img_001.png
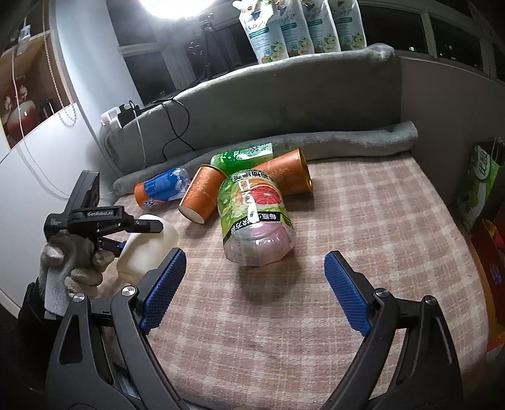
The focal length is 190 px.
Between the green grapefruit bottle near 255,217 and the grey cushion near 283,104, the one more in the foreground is the green grapefruit bottle.
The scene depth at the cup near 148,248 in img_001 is 22.9 centimetres.
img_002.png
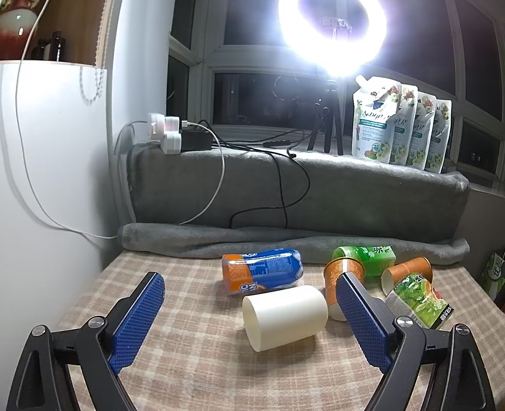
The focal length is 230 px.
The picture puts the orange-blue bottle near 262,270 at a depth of 33.4 centimetres.
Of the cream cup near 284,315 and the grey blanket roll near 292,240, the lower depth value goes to the cream cup.
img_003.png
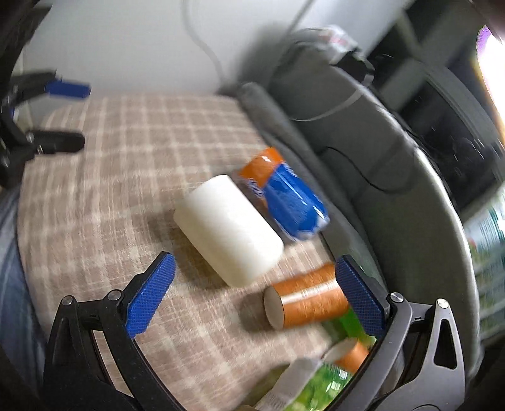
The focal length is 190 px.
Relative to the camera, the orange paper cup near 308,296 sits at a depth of 16.7 centimetres.
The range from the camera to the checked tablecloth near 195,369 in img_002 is 21.5 centimetres.
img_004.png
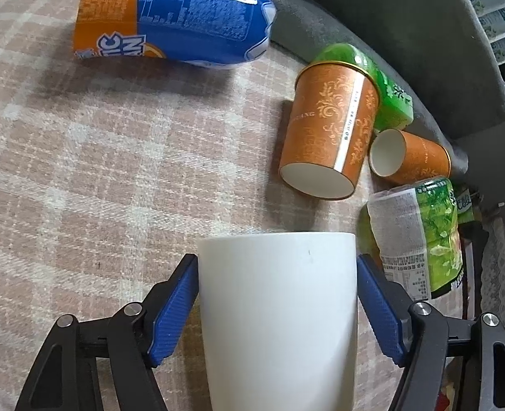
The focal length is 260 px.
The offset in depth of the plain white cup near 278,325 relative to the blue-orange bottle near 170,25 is -2.7 centimetres.
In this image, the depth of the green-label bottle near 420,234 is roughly 16.4 centimetres.
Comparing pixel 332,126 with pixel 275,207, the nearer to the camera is pixel 332,126.
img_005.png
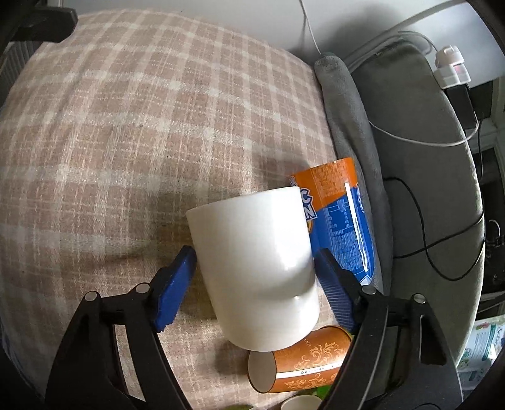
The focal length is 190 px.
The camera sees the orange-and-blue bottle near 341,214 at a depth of 13.0 centimetres.
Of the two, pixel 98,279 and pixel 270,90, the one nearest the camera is pixel 98,279.
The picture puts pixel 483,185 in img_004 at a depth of 56.2 centimetres.
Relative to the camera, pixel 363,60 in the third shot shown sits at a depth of 25.4 centimetres.
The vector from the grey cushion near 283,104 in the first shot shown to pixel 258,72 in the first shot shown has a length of 8.2 centimetres.
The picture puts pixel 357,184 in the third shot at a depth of 28.3 centimetres.
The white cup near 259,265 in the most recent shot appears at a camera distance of 7.8 centimetres.
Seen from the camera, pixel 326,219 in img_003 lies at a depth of 22.9 centimetres.
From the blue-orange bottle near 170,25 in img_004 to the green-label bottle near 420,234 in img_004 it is 21.6 centimetres.
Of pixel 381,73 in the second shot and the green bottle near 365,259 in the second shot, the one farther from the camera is pixel 381,73 in the second shot.
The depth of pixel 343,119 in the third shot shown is 28.3 centimetres.
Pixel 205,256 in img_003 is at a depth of 17.3 centimetres.
